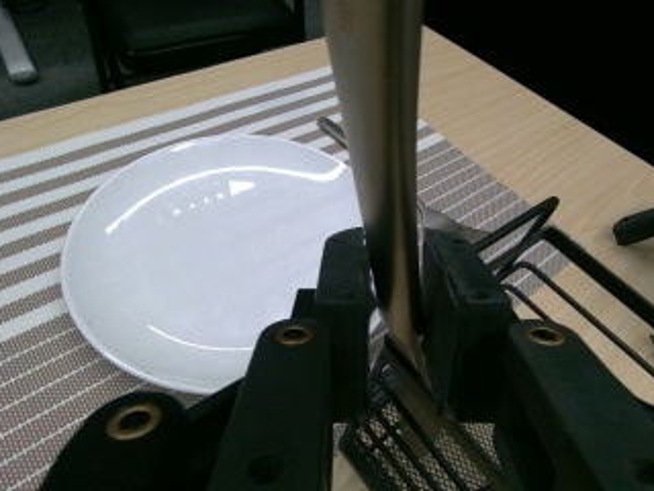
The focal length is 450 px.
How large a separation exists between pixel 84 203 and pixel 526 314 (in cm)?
29.0

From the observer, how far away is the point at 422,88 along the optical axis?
0.442 meters

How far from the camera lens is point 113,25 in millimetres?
872

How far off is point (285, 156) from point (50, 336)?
7.36 inches

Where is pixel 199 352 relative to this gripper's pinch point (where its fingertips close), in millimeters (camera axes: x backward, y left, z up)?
(-130, 86, -50)

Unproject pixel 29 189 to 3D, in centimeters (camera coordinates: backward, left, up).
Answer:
(-31.5, 20.2, 3.8)

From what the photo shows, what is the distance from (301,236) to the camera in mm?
300

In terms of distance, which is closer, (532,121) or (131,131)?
(131,131)

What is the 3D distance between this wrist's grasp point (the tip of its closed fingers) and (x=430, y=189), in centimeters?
25.0

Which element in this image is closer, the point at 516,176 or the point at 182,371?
the point at 182,371

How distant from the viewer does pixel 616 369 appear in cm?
26.2

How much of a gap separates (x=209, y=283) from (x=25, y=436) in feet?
0.368

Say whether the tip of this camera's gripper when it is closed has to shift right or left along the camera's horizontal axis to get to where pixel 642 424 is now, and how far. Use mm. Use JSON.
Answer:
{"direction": "right", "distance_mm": 21}

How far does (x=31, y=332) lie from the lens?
0.249 m

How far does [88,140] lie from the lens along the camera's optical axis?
352 millimetres

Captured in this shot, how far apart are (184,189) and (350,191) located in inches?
4.57

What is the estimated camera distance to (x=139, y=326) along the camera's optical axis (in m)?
0.249

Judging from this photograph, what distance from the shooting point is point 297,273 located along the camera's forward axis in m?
0.281

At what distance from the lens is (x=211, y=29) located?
0.906 metres

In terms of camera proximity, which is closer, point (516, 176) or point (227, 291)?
point (227, 291)

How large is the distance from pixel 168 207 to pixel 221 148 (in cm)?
6.0

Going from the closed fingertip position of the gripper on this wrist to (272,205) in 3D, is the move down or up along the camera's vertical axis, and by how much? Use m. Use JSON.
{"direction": "up", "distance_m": 0.035}

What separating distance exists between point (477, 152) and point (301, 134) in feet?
0.508

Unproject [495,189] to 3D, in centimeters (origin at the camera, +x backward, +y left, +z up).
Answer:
(-35.6, -13.9, 4.6)

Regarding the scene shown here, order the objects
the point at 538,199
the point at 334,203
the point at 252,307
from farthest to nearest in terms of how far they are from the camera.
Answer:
the point at 538,199
the point at 334,203
the point at 252,307

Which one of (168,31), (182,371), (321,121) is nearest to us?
(182,371)

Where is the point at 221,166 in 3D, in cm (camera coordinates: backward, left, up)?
(-33.0, 7.6, 5.7)
